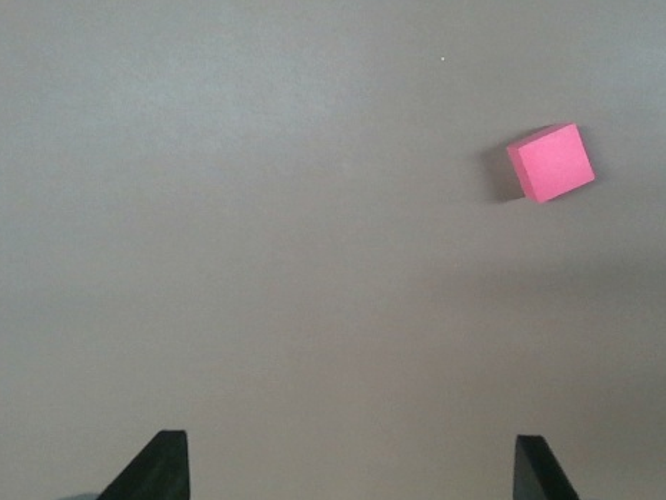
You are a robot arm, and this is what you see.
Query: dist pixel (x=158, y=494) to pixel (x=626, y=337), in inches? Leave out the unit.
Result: 23.8
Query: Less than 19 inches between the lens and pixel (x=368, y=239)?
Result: no
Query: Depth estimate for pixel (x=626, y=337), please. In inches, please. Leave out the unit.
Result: 23.8
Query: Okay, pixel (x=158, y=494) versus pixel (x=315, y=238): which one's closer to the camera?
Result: pixel (x=158, y=494)
